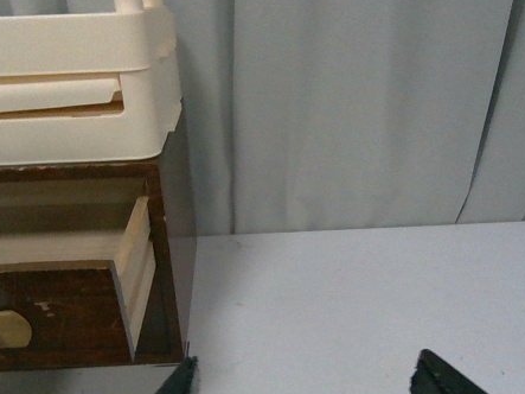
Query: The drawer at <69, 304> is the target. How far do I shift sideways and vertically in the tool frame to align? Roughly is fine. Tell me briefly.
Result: It's 11 centimetres to the left and 9 centimetres down.
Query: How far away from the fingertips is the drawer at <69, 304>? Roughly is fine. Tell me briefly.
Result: I'd put it at 21 centimetres.
